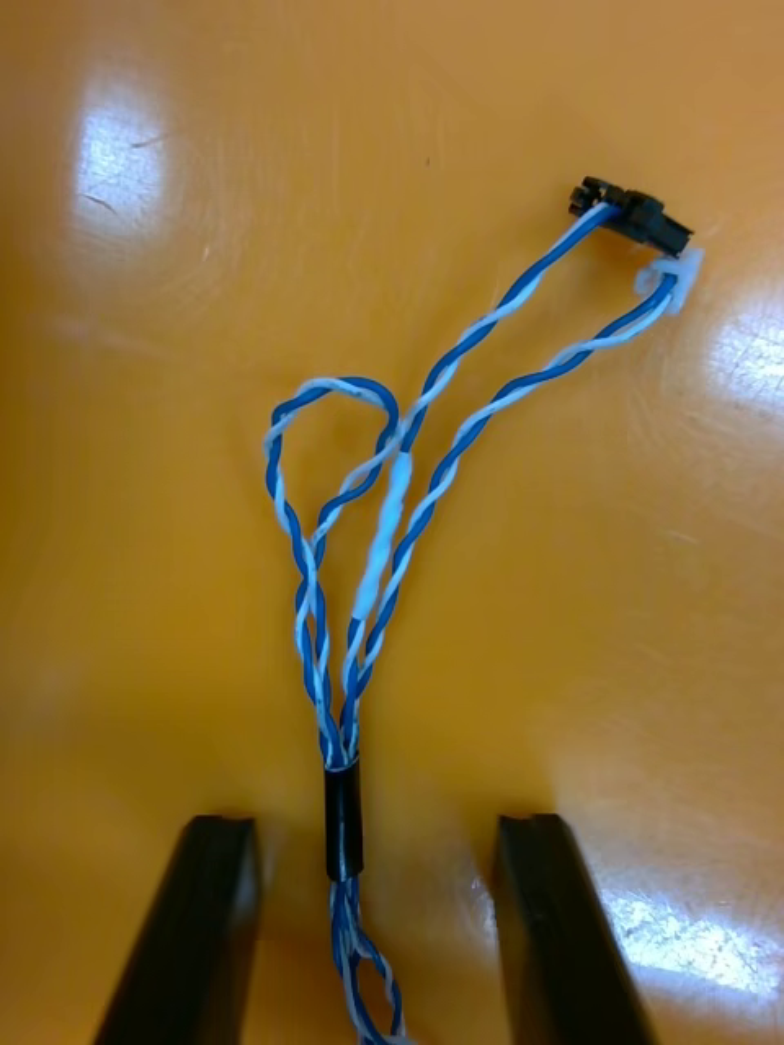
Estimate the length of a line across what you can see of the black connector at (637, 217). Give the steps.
Real size ≈ 1.4 cm
Opposite edges: (573, 189), (687, 239)
Size in the image = √((687 - 573)² + (239 - 189)²) = 124 px
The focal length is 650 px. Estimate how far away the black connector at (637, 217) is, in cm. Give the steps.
Depth = focal length · real size / size in the image = 650 · 1.4 / 124 = 7.3 cm
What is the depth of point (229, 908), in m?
0.081
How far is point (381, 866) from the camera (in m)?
0.103
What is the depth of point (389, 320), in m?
0.083
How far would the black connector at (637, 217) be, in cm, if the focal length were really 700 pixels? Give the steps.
Depth = focal length · real size / size in the image = 700 · 1.4 / 124 = 7.9 cm
